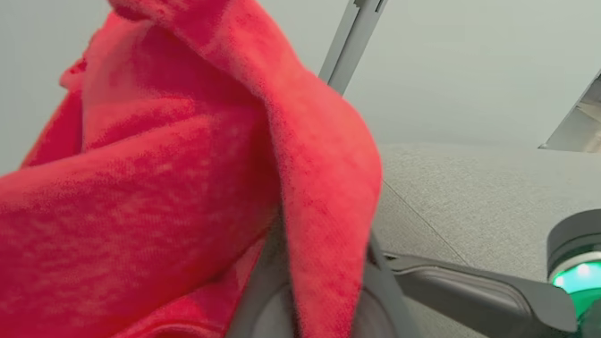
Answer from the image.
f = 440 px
What depth does the camera see the surface at (468, 112) at?
1060 mm
How far from the camera would you say the surface at (452, 81) is?
961 mm
From this vantage point, how far off is the surface at (435, 335)?
419 mm
Does the surface at (503, 213) appear deeper in the image than the surface at (531, 66)?
No
At what distance from the camera does the surface at (30, 30) appear?
514 mm
How far off is the surface at (513, 107) from whoever took this picture?
1146 mm
Tell me the distance between the surface at (30, 30) and the surface at (435, 335).
557 mm
